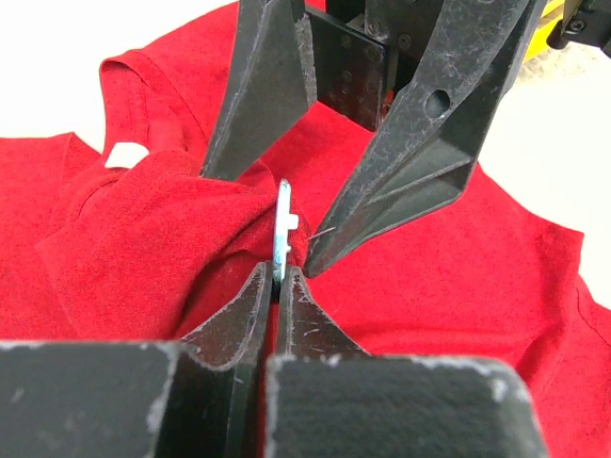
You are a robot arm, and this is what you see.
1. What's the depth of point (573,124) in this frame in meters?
0.510 m.
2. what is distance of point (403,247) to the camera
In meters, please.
0.346 m.
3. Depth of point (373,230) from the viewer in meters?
0.173 m.
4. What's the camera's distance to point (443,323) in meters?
0.340 m.
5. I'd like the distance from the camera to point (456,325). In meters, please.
0.345 m.
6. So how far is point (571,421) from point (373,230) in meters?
0.323 m.
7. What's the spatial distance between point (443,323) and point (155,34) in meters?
0.322 m.
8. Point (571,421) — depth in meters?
0.363 m.
